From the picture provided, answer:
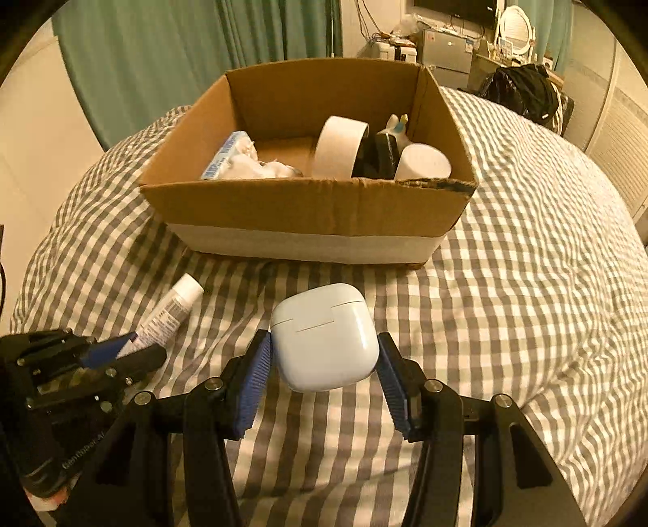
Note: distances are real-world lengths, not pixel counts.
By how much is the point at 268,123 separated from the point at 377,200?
0.222 meters

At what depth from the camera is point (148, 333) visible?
0.130 meters

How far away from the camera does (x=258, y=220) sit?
14.9 cm

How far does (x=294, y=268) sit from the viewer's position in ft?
0.679

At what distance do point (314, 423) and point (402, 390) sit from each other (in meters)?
0.099

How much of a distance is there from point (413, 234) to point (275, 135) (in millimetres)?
229

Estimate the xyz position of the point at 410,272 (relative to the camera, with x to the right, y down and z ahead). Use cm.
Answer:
(7.1, 0.0, 19.5)

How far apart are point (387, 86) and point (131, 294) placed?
33.3 cm

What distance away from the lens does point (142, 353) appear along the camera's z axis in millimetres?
116

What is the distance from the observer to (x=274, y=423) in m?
0.145

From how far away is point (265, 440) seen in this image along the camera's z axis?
0.136m

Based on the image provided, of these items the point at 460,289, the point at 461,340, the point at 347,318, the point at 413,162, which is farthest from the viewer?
the point at 460,289

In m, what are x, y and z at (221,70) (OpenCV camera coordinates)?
(-0.739, -1.461, 1.248)

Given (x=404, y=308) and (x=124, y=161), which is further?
(x=124, y=161)

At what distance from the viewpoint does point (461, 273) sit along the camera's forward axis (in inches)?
7.49

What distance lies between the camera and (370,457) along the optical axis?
0.432 ft

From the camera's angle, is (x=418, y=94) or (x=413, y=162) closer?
(x=413, y=162)
